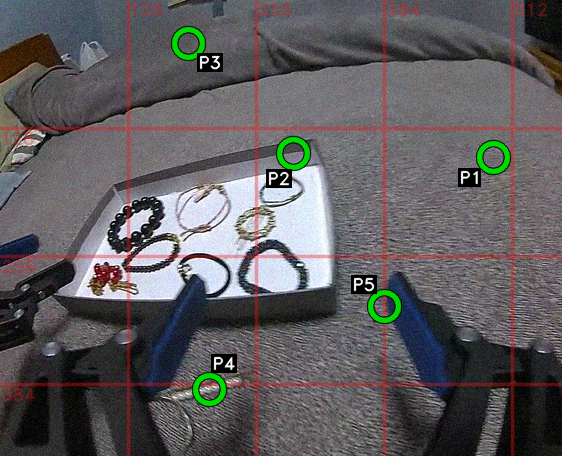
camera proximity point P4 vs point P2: point P4
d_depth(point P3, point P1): 56.4 cm
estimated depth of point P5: 18.9 cm
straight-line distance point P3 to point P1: 100.1 cm
